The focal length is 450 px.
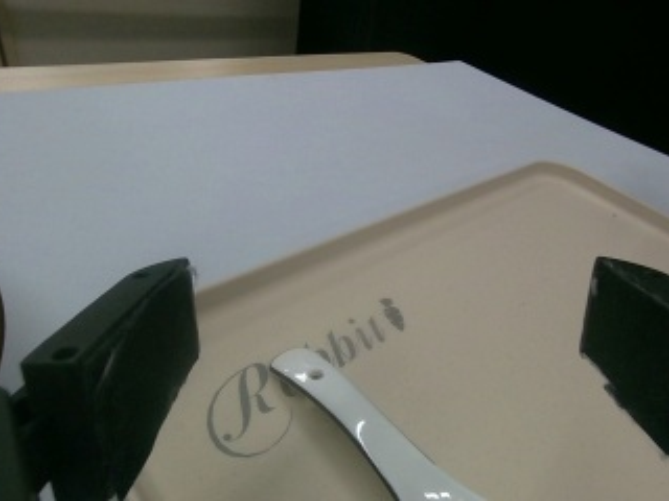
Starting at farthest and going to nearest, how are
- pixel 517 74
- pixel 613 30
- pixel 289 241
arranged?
pixel 517 74 → pixel 613 30 → pixel 289 241

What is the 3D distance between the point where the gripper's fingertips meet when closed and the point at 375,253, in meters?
0.125

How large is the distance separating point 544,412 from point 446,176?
0.635 ft

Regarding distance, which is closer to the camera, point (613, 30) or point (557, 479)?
point (557, 479)

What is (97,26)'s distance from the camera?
1.221m

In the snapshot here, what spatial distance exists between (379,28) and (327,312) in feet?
4.512

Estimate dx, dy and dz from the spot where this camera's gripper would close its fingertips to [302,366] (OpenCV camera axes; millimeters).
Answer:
(-25, 36, 52)

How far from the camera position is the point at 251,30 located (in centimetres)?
151.1

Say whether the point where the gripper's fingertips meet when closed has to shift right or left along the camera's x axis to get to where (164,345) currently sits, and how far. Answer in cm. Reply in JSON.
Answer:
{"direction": "left", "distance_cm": 4.5}

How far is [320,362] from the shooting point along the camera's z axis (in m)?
0.166

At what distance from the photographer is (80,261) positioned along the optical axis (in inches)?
7.65

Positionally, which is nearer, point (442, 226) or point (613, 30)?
point (442, 226)

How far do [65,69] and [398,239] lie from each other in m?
0.325

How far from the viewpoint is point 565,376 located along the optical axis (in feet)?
0.648

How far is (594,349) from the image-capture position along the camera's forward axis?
0.295 feet

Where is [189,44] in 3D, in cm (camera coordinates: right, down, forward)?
(-45.0, -63.8, 140.4)

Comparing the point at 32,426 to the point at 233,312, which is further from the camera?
the point at 233,312

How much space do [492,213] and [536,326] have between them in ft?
0.325

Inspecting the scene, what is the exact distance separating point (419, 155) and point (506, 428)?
229mm

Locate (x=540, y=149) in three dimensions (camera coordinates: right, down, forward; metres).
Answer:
(0.192, -0.095, 0.417)

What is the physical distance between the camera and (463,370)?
0.189 metres

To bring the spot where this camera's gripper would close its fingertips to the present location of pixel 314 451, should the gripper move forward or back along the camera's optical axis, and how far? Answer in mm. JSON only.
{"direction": "forward", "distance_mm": 36}

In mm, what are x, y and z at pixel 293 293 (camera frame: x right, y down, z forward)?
(-18, 19, 203)

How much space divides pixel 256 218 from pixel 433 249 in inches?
3.90

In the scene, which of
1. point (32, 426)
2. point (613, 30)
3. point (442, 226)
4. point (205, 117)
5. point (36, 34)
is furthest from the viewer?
point (36, 34)

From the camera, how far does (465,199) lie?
297mm

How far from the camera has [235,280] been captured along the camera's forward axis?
19.1 centimetres
